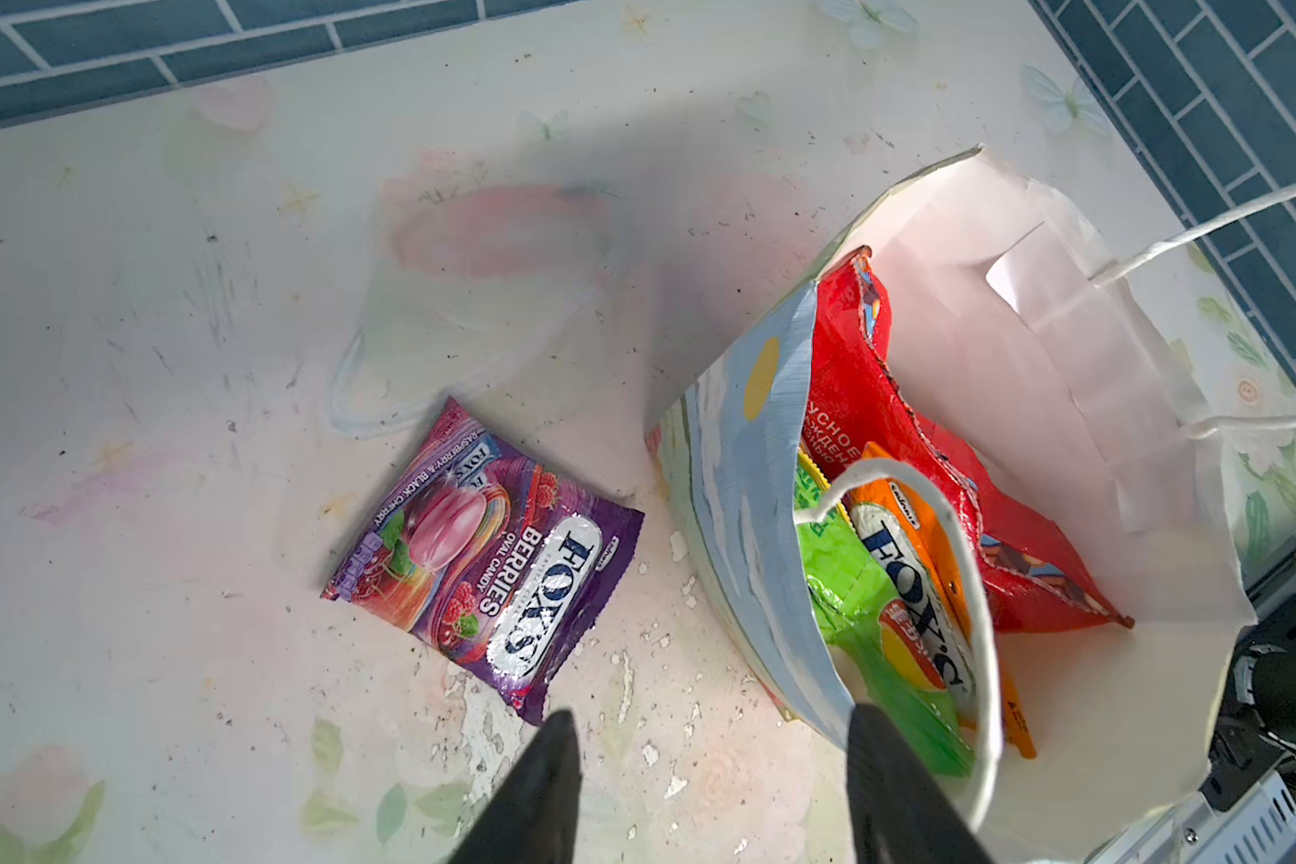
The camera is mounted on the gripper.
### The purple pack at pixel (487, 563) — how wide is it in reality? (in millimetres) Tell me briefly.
Something like 152 millimetres.

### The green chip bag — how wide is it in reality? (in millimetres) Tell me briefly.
Something like 31 millimetres.

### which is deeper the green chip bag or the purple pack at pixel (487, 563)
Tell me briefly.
The purple pack, it's more distant.

